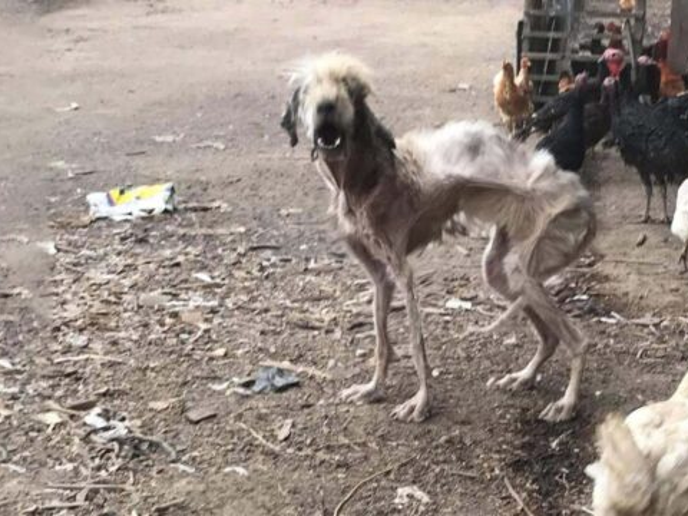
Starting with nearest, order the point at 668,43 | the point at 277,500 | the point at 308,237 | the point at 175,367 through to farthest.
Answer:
the point at 277,500, the point at 175,367, the point at 308,237, the point at 668,43

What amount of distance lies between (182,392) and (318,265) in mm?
1838

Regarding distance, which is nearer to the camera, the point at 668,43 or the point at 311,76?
the point at 311,76

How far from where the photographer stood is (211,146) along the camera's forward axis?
10.3m

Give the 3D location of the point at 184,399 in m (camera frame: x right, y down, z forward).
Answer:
(-0.76, 0.67, 5.74)

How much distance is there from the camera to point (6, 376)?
19.7ft

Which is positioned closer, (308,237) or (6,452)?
(6,452)

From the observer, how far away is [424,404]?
5454 millimetres

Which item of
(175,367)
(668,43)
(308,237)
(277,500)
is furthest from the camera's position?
(668,43)

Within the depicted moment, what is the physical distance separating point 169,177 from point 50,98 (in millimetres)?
3428

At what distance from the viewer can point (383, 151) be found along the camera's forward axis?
5403 mm

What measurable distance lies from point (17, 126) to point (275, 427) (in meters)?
6.61

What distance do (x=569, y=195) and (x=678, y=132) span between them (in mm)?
3075

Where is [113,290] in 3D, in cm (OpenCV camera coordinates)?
(-135, 19, 710)

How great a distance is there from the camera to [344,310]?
22.1ft

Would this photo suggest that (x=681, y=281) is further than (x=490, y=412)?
Yes

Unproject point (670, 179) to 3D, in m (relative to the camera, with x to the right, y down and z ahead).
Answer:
(2.17, -0.52, 8.05)

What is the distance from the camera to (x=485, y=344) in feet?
20.5

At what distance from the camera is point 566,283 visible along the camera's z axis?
6962 mm

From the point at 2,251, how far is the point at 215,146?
2.84m

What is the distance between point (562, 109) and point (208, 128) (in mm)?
3386

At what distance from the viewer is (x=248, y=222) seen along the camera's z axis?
8271 millimetres

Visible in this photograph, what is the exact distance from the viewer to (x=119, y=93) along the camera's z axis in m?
12.4
